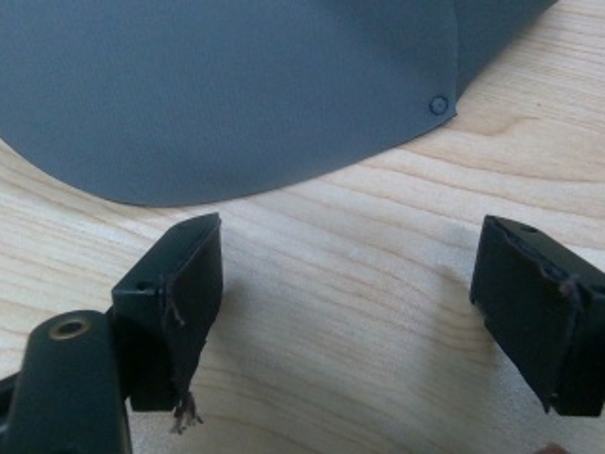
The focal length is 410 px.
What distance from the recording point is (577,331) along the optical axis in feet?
0.202

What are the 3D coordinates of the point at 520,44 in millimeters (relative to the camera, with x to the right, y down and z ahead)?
(82, -69, 153)

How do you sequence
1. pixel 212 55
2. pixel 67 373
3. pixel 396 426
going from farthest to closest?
pixel 212 55
pixel 396 426
pixel 67 373

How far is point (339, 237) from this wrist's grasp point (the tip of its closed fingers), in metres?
0.005

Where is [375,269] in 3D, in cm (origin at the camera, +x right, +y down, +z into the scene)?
(2.0, 1.1, 11.1)

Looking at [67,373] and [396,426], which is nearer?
[67,373]

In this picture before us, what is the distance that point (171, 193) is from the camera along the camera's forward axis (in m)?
0.119

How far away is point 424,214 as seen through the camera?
119 millimetres

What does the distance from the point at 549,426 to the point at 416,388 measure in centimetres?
3.0

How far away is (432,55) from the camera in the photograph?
123 millimetres

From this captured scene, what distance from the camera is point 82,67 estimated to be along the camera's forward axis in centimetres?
10.9

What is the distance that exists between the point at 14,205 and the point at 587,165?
0.572 feet

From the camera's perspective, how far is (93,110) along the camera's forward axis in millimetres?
112

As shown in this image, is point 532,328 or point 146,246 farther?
point 146,246

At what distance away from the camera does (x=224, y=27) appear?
0.111m

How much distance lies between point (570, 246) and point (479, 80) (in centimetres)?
6.7

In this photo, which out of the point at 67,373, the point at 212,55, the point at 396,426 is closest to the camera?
the point at 67,373

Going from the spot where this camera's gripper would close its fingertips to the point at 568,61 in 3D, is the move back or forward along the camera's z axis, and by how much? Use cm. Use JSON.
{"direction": "forward", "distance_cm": 3.6}

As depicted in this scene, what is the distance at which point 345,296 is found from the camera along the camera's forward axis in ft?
0.352

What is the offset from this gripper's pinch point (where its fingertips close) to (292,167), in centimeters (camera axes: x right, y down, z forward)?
(-1.3, -2.4, 1.0)

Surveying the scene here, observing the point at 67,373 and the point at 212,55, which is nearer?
the point at 67,373

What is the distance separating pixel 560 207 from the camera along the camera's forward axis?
118mm

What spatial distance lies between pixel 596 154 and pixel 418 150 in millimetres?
56

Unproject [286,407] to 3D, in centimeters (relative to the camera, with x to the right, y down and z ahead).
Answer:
(-0.4, 4.2, 9.5)

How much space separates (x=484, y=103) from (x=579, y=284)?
0.309ft

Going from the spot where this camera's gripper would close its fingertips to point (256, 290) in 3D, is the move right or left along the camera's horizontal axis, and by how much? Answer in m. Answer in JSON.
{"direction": "left", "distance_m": 0.022}

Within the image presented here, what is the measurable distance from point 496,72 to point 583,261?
0.331ft
